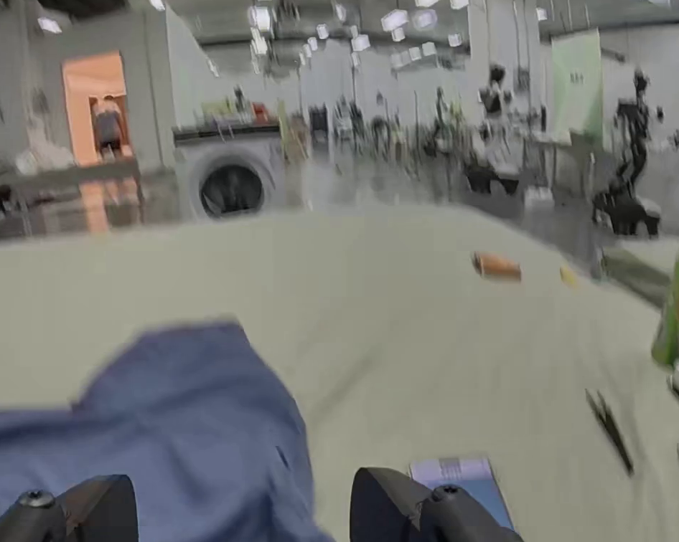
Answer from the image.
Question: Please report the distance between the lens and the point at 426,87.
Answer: Roughly 8231 mm

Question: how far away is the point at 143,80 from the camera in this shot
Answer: Roughly 5936 mm

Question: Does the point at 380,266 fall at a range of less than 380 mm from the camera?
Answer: No

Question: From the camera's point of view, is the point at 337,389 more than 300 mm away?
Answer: Yes

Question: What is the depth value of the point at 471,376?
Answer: Roughly 442 mm

